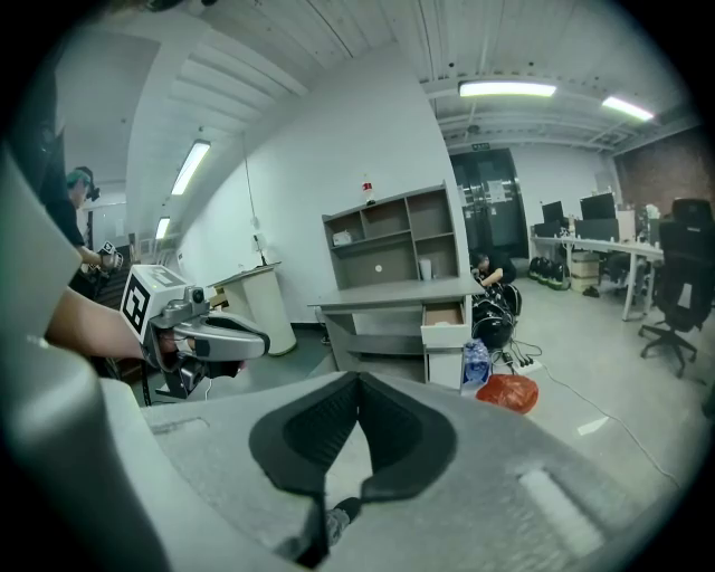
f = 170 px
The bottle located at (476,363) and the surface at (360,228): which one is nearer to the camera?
The bottle located at (476,363)
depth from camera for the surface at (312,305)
1050 mm
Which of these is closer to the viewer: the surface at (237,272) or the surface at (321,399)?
The surface at (321,399)
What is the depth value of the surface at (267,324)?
1281 mm
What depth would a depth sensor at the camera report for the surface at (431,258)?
1115 mm
